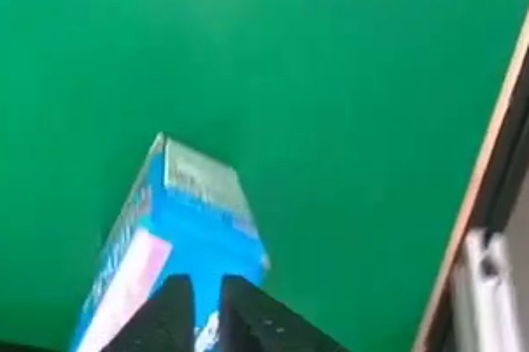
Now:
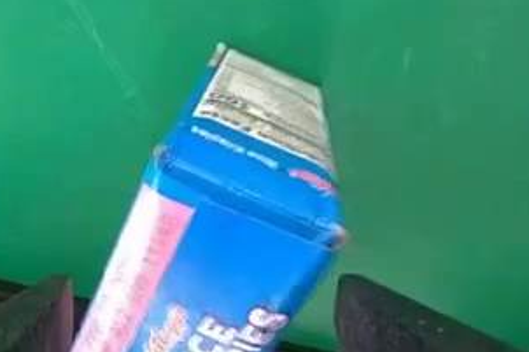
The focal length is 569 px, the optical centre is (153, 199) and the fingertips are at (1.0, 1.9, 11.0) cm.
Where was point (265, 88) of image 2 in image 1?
[202, 168]
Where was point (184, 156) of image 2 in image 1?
[165, 210]
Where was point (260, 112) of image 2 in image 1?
[203, 185]
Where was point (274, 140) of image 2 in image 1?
[217, 202]
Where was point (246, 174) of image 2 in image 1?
[210, 226]
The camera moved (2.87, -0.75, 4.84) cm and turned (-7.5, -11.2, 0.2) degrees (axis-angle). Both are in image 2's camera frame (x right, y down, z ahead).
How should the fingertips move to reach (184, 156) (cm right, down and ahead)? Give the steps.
Match in image 1: (165, 210)
Lens distortion: small
Without the rotation = (165, 210) rotated by (7.5, 11.2, -0.2) degrees = (279, 134)
Shift in x = 279 - 184 = 95 px
Pixels from centre = 279 - 153 = 126 px
Depth = (focal length * move right - pixels from centre * move ahead) / shift = (569 * 2.87 - 126 * 4.84) / 95 = (1633.03 - 609.84) / 95 = 1023.19 / 95 = 10.8 cm
Right of the camera = (x - centre x) * depth / focal length = (184 - 153) * 10.8 / 569 = 0.6 cm
Down from the camera = (y - centre y) * depth / focal length = (156 - 199) * 10.8 / 569 = -0.8 cm
From the fingertips = (right, down, depth) - fingertips = (0.6, -0.8, 10.8) - (1.0, 1.9, 11.0) = (-0.4, -2.7, -0.2) cm
Between the fingers? no
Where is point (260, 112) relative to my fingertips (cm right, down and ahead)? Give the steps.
Match in image 1: (203, 185)
Lens distortion: small
Without the rotation = (203, 185) rotated by (7.5, 11.2, -0.2) degrees = (320, 107)
Shift in x = 320 - 260 = 60 px
Pixels from centre = 320 - 153 = 167 px
Depth = (focal length * move right - pixels from centre * move ahead) / shift = (569 * 2.87 - 167 * 4.84) / 60 = (1633.03 - 808.28) / 60 = 824.75 / 60 = 13.7 cm
Right of the camera = (x - centre x) * depth / focal length = (260 - 153) * 13.7 / 569 = 2.6 cm
Down from the camera = (y - centre y) * depth / focal length = (112 - 199) * 13.7 / 569 = -2.1 cm
From the fingertips = (right, down, depth) - fingertips = (2.6, -2.1, 13.7) - (1.0, 1.9, 11.0) = (1.6, -4.0, 2.7) cm
Between the fingers? no
